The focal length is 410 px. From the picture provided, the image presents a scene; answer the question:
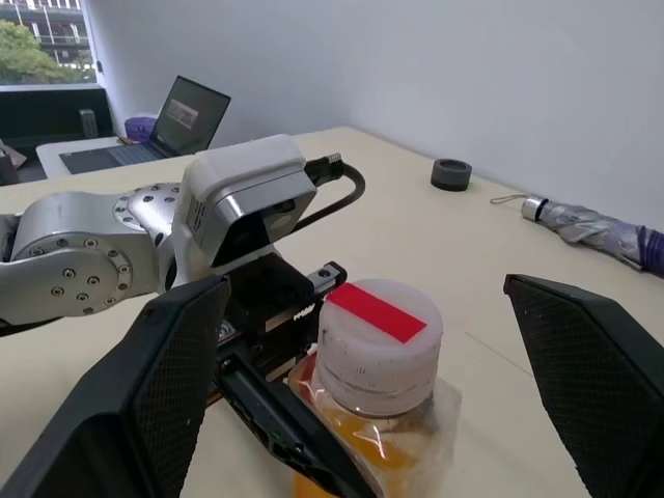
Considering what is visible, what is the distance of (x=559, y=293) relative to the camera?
3.25 inches

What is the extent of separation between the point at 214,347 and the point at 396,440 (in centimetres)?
6.6

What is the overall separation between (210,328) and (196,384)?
0.013 meters

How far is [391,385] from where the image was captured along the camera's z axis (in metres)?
0.116

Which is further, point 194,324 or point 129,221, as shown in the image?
point 129,221

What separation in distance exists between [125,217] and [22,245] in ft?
0.160

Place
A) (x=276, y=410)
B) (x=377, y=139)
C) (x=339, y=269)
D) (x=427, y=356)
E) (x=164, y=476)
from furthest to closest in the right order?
(x=377, y=139), (x=339, y=269), (x=276, y=410), (x=427, y=356), (x=164, y=476)

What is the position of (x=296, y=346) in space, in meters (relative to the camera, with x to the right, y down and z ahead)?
(-0.015, 0.046, 0.196)

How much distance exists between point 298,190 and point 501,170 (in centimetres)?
63.6

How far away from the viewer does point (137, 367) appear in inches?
2.43

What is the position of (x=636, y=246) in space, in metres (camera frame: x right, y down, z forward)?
(0.373, -0.005, 0.492)

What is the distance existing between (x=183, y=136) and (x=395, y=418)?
3.444 feet

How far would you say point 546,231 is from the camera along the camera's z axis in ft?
1.883

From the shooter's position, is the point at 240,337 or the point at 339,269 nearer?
the point at 240,337

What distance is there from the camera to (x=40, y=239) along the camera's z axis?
0.200 meters

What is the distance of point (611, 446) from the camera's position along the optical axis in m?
0.066

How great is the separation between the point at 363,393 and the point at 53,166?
1.073 metres

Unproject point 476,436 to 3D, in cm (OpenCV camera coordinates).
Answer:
(10.8, 13.5, 29.6)

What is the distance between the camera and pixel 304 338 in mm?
198

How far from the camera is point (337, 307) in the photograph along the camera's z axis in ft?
0.424

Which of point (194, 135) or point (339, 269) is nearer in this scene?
point (339, 269)

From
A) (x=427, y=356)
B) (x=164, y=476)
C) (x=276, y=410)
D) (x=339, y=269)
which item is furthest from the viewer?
(x=339, y=269)

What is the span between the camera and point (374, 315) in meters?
0.123
